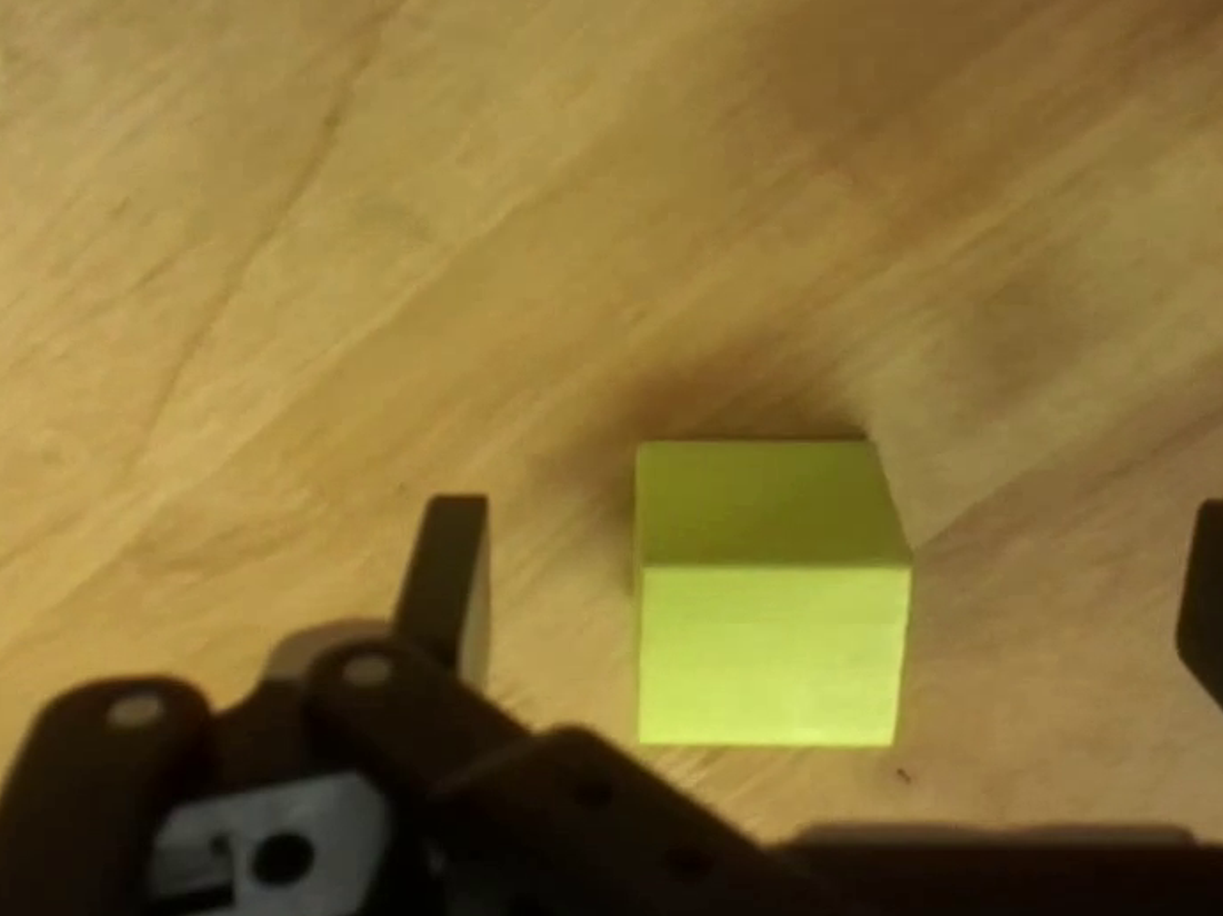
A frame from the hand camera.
Set the gripper width for the yellow block: how wide is it?
A. 3.5 cm B. 6.3 cm C. 1.1 cm D. 1.9 cm
Answer:
A. 3.5 cm
From where this photo was taken, how far away is the yellow block?
A. 1.9 cm B. 8.1 cm C. 3.9 cm D. 16.7 cm
Answer:
D. 16.7 cm
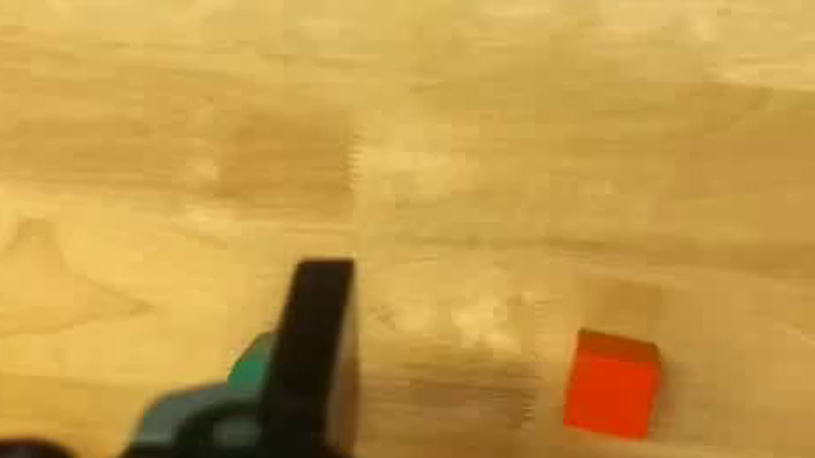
Set the gripper width for the red block: how wide is it?
A. 3.6 cm B. 8.0 cm C. 11.8 cm D. 5.3 cm
Answer:
A. 3.6 cm
From where this photo was taken, how far away is the red block?
A. 75.4 cm B. 50.2 cm
Answer:
B. 50.2 cm
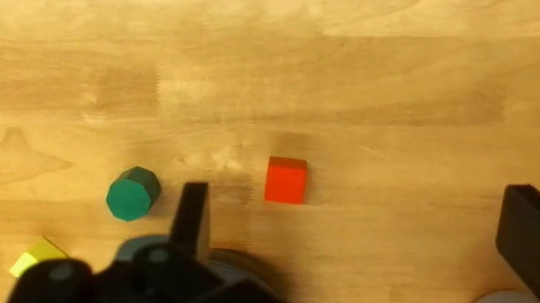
From where this photo was taken, how far away is the red block located at x=285, y=180?
A. 45.8 cm B. 81.1 cm
Answer:
A. 45.8 cm
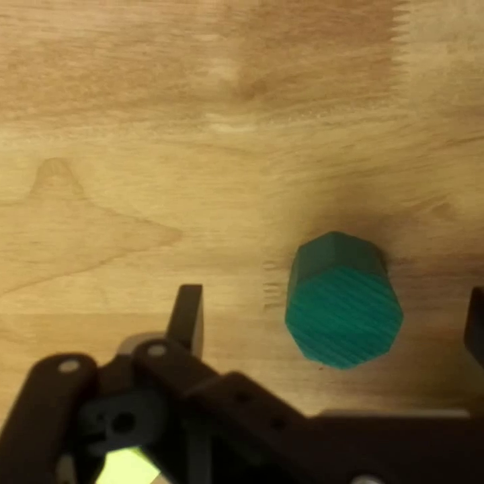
From where this photo was taken, how far away is the green block?
A. 10.6 cm B. 16.6 cm C. 6.8 cm
Answer:
B. 16.6 cm
